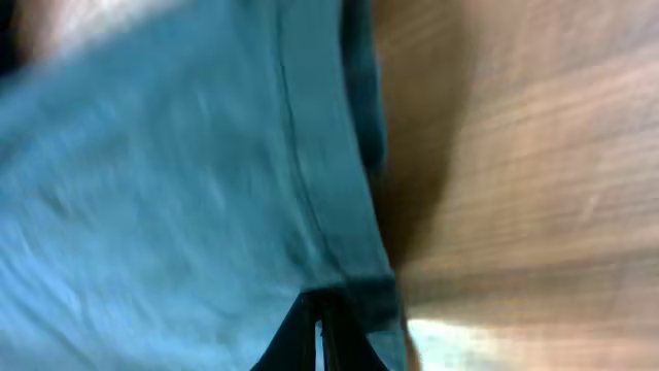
I need to know if the surface at 39,244 is closer than 8cm to the camera.
A) No B) Yes
A
Which is closer: the surface at 441,211, the shorts at 154,186?
A) the shorts at 154,186 B) the surface at 441,211
B
Estimate the true distance between the shorts at 154,186 and the surface at 441,211.
A) 5.3cm B) 9.1cm
B
How far apart, point to point, are the surface at 308,346 and the surface at 631,337?
A) 3.6cm B) 2.1cm C) 6.2cm
C
